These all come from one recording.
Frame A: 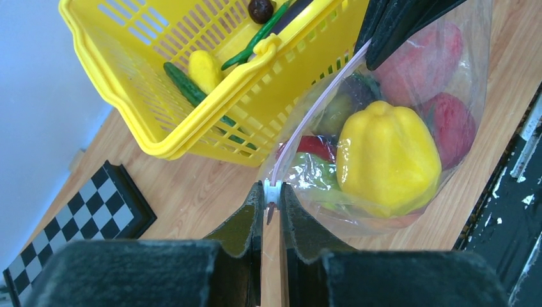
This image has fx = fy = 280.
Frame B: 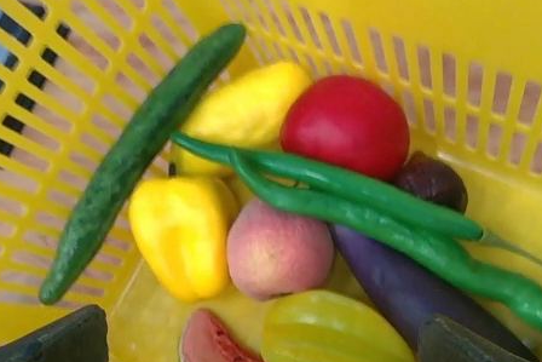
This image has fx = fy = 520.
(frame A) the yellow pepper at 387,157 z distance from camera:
19.5 cm
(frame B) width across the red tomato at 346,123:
7.6 cm
